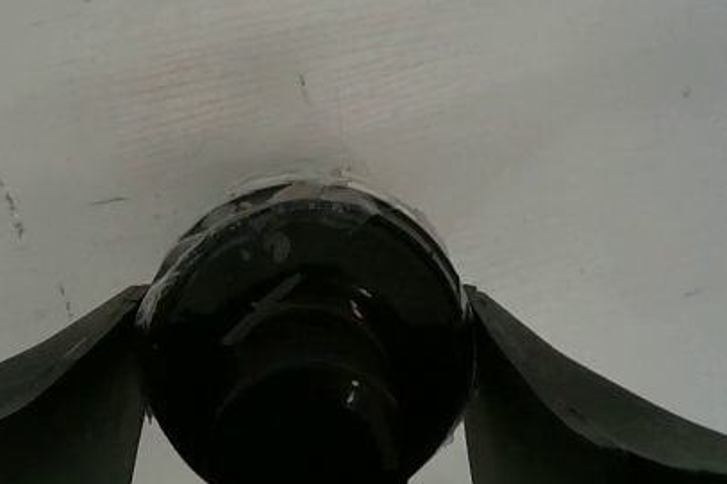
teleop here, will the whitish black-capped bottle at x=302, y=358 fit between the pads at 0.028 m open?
Nope
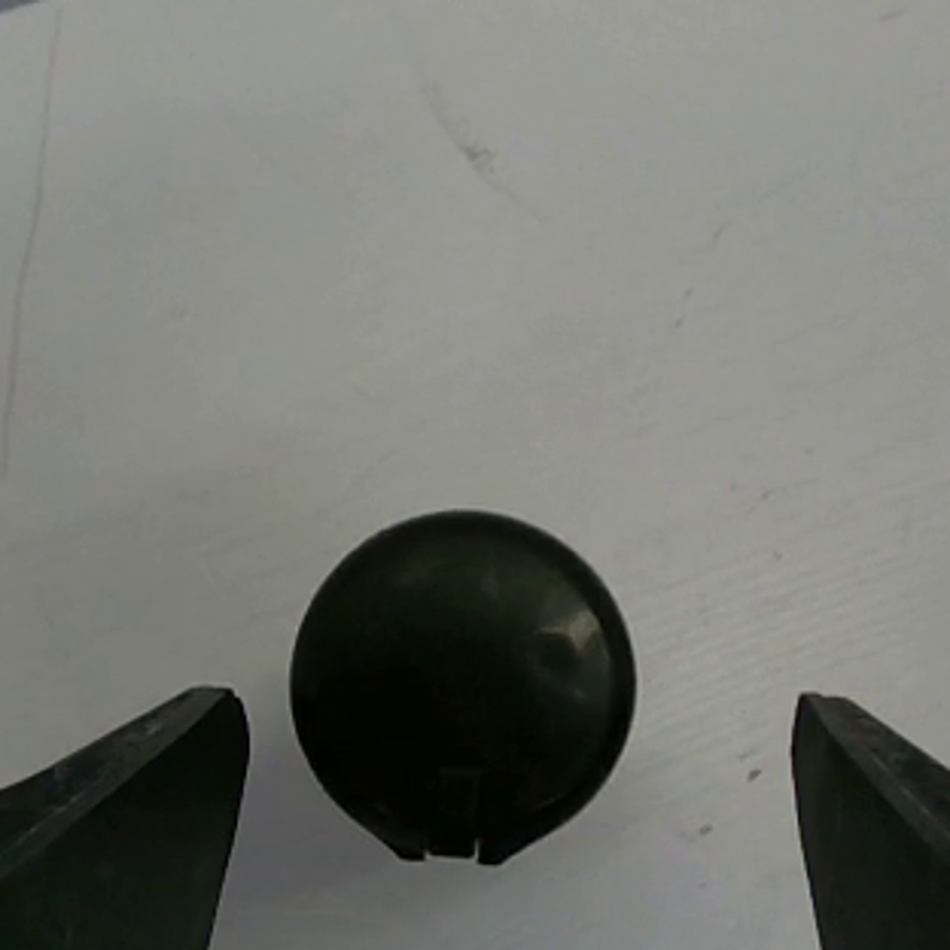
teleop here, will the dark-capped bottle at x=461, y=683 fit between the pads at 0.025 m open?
Nope
